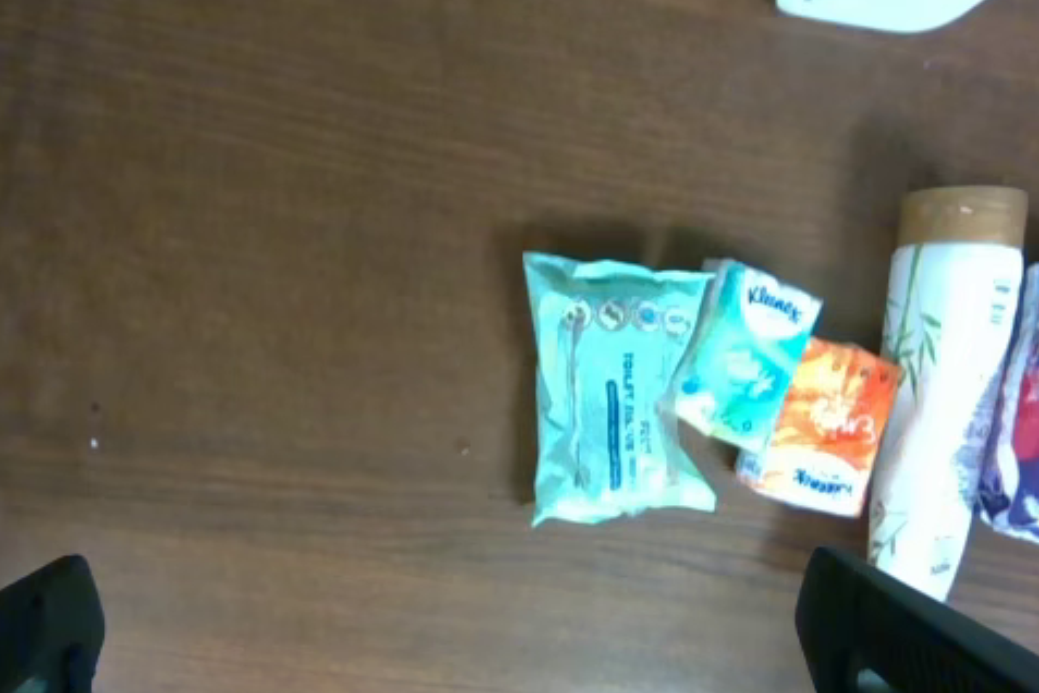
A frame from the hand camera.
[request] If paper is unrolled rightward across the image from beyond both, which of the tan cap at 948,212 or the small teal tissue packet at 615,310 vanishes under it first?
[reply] The small teal tissue packet.
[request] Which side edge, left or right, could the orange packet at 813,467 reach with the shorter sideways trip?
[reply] Right.
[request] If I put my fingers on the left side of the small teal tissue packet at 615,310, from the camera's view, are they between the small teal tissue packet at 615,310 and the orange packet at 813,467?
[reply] No.
